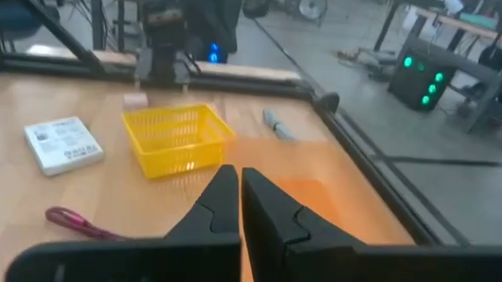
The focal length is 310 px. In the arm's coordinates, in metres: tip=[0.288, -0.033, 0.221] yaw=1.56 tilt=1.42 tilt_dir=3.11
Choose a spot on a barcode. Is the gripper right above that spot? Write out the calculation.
Barcode: pixel (78, 152)
Where the gripper would land: below the picture
Error right in the picture ≈ -0.184 m
Error up in the picture ≈ 0.294 m
Picture right, in the arm's axes = (cos(yaw), sin(yaw)) = (cos(1.56), sin(1.56)) = (0.011, 1.000)
Picture up, in the arm's axes = (-sin(yaw), cos(yaw)) = (-1.000, 0.011)
Move = error right · picture right + error up · picture up = -0.184 · (0.011, 1.000) + 0.294 · (-1.000, 0.011) = (-0.296, -0.181) m
New position = tip + move = (0.288, -0.033) + (-0.296, -0.181) = (-0.008, -0.214) m
Distance to move = √((-0.296)² + (-0.181)²) = 0.347 m
Lined up (within 0.02 m)? 0.347 ≥ 0.02, so no
